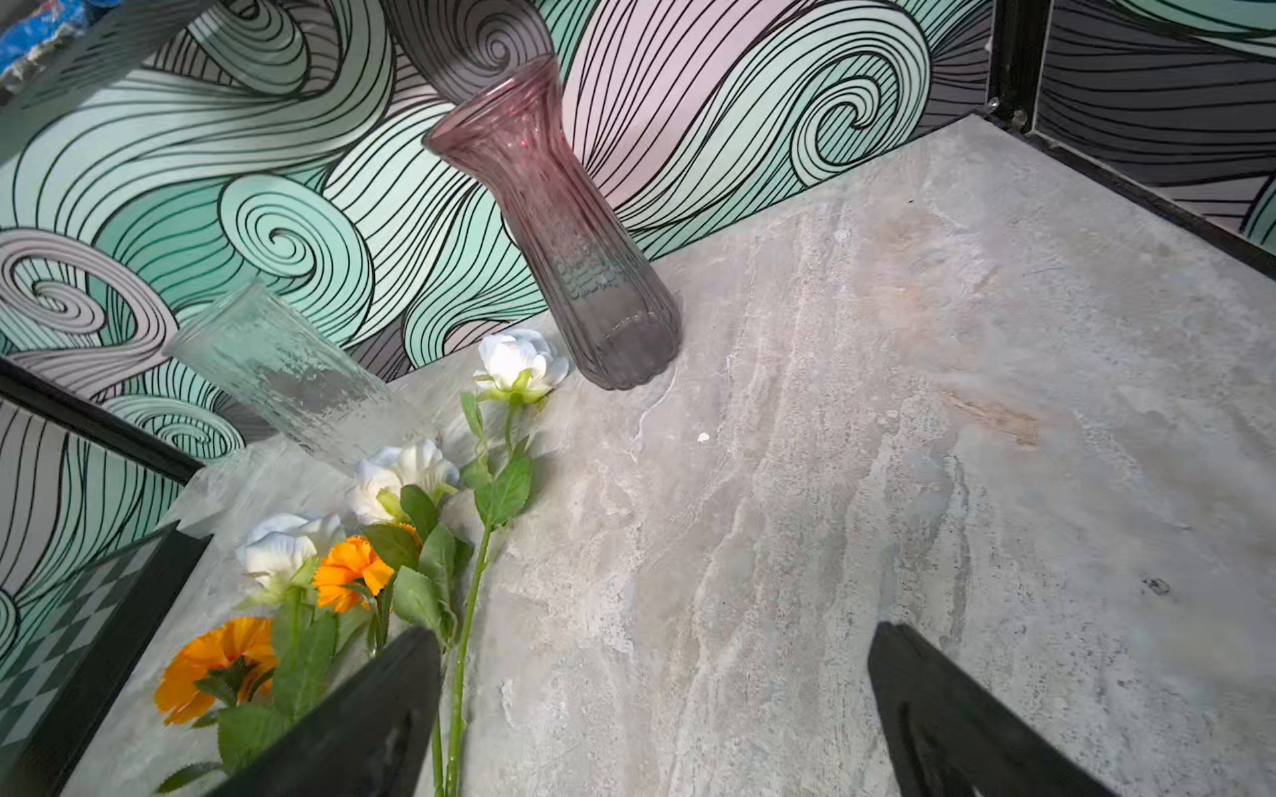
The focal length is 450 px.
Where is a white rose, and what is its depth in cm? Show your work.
Position in the image: (516, 350)
Opposite edges: (479, 344), (561, 380)
Size in pixels = sqrt((561 - 479)**2 + (380 - 344)**2) = 90 px
Actual size ~ 8.2 cm
Depth = focal length * actual size / size in pixels = 450 * 8.2 / 90 = 41.0 cm
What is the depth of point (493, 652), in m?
0.29
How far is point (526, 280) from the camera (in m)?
0.57
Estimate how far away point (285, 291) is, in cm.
54.7
